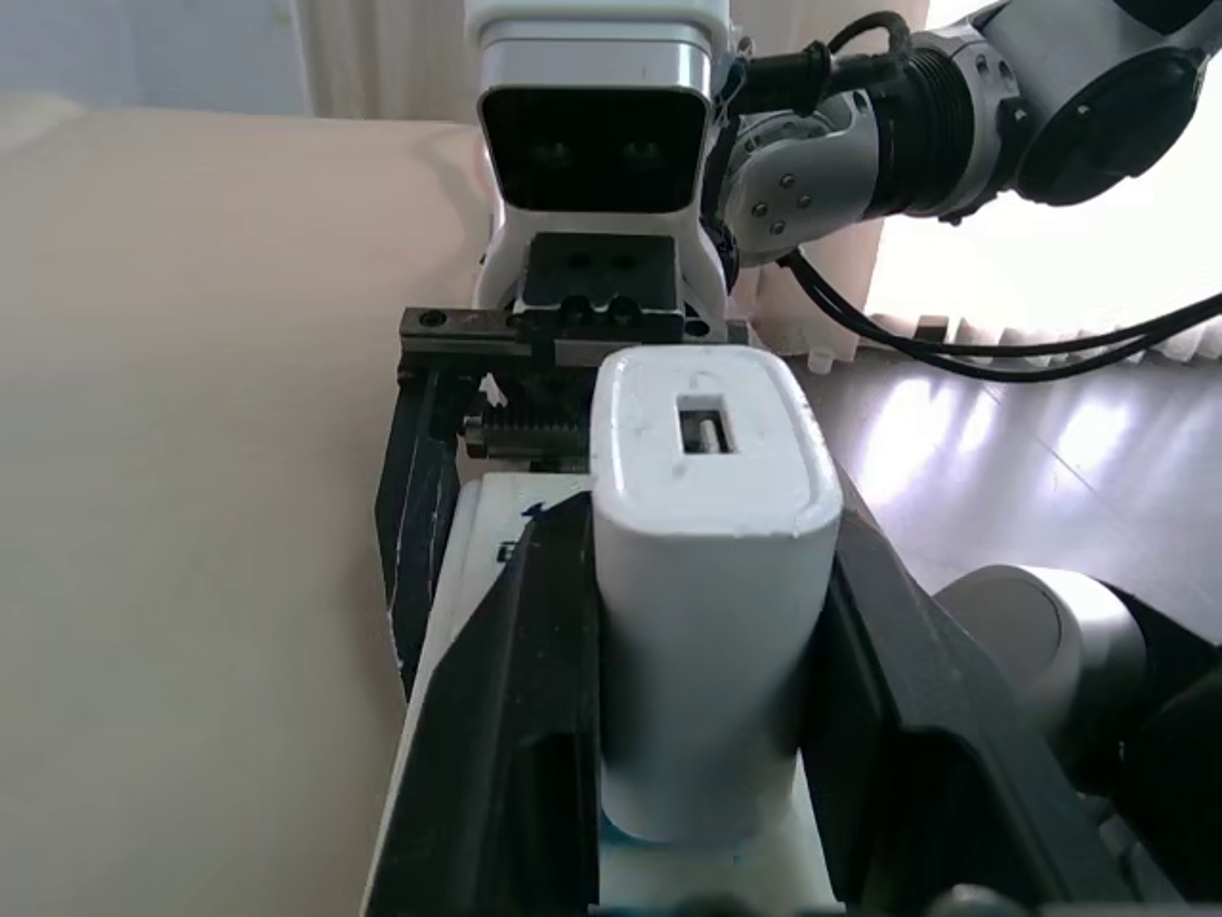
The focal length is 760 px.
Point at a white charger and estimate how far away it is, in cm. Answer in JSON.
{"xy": [713, 575], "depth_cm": 6.5}
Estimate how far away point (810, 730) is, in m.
0.07
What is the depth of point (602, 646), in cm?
7.2
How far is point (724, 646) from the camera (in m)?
0.07
